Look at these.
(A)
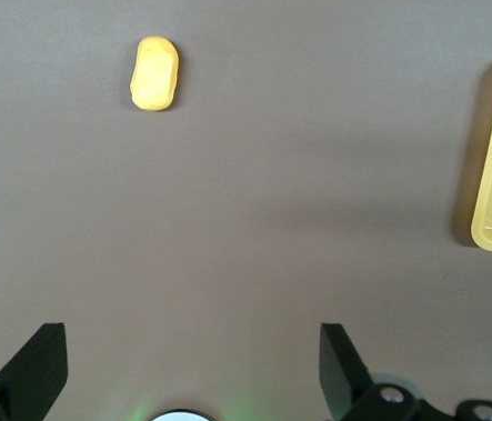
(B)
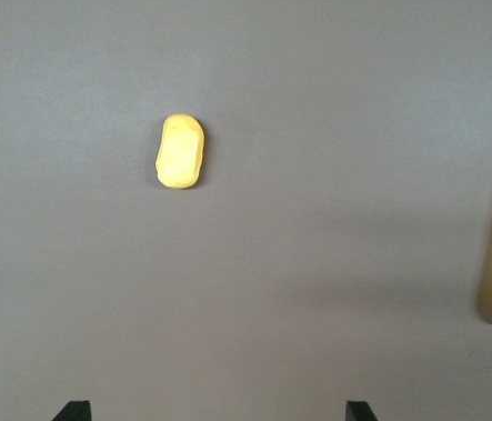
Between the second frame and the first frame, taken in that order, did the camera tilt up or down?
Down
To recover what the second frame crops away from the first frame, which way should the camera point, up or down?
Down
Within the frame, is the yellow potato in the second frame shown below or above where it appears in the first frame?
Below
